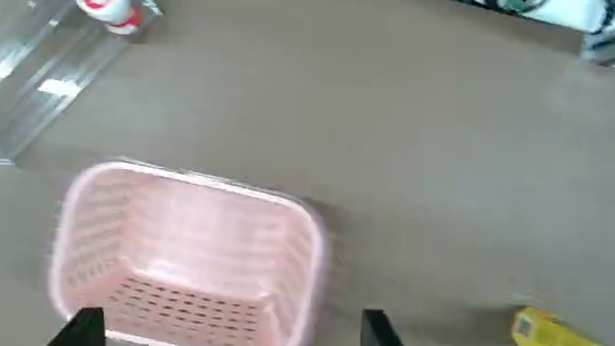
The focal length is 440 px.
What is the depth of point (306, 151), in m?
0.646
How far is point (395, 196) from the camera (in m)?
0.647
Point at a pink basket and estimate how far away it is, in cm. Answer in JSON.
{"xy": [203, 266], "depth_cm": 64.4}
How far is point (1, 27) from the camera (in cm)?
63.4
